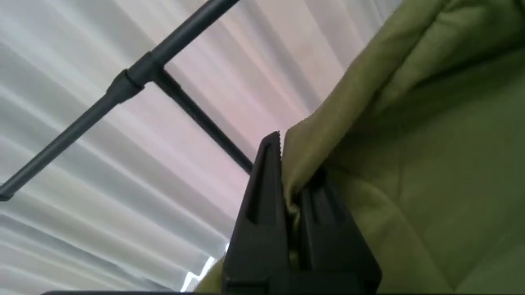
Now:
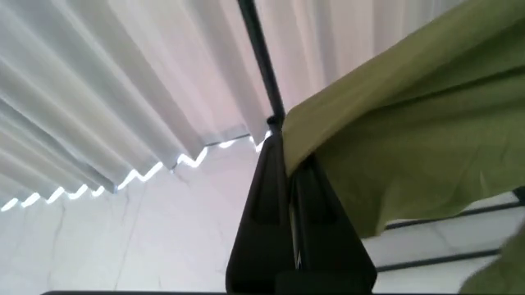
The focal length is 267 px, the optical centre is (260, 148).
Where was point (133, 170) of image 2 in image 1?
[189, 273]
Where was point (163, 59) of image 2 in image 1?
[187, 168]
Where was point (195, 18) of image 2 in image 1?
[202, 130]
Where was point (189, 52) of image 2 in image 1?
[206, 156]
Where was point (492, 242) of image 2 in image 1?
out of view
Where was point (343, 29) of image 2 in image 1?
[326, 92]
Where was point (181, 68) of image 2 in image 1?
[204, 170]
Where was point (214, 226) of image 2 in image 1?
out of view
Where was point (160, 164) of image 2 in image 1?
[211, 259]
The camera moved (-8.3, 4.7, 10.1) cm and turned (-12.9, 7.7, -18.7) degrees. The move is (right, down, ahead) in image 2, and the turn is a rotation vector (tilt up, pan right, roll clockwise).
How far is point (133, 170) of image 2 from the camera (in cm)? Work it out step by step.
In image 1: (189, 273)
Lens distortion: small
Corrected for the turn = (189, 273) rotated by (12.9, -7.7, 18.7) degrees = (129, 177)
Shift in y = 177 − 170 = 7 px, too small to triangulate
Depth ≈ 156.9 cm
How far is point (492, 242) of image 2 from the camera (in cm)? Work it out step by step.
In image 1: out of view, so can't triangulate
Depth ≈ 87.8 cm
